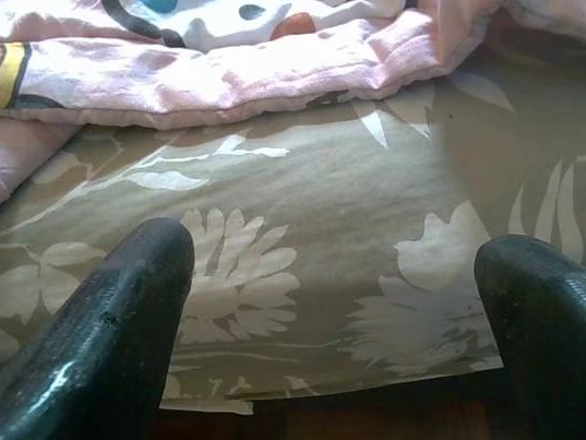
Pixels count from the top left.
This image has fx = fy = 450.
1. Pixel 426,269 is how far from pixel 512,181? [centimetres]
6.2 cm
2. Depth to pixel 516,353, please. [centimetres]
It's about 8.3 cm away.
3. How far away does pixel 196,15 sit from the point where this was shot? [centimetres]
Looks like 27.9 cm.
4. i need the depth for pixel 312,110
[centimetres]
Looks like 25.0 cm.
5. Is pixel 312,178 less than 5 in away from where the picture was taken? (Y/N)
N
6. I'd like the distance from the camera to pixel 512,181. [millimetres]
Maybe 221 mm.
